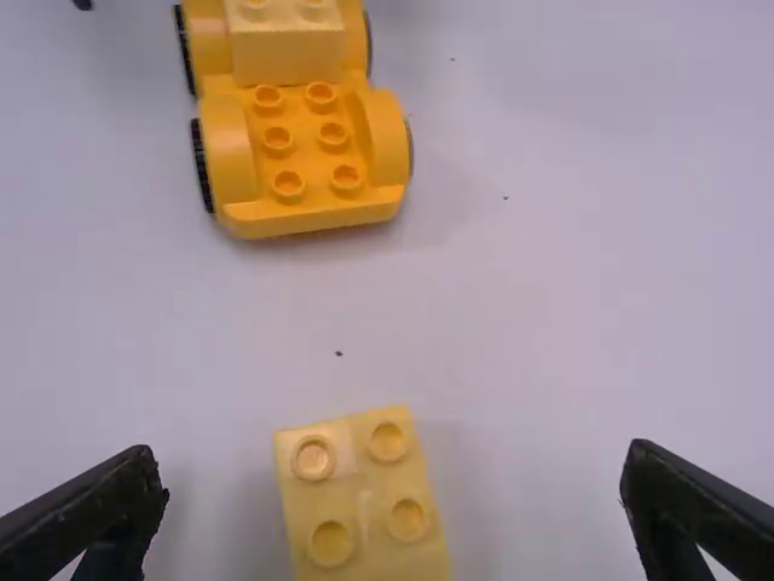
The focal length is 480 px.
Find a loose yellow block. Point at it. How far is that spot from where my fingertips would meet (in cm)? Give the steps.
Where the fingertips would meet: at (391, 470), depth ≈ 9.5 cm
Loose yellow block: at (364, 496), depth ≈ 10.0 cm
Forward = object depth - fingertip depth = 10.0 - 9.5 = 0.5 cm
Right of the fingertips ≈ -0.6 cm
Down from the fingertips ≈ 0.7 cm
Straight-line distance = √(forward² + right² + down²) = √(0.5² + (-0.6)² + 0.7²) = 1.0 cm
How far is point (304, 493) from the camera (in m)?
0.10
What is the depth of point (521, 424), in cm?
13.6
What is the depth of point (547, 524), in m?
0.12
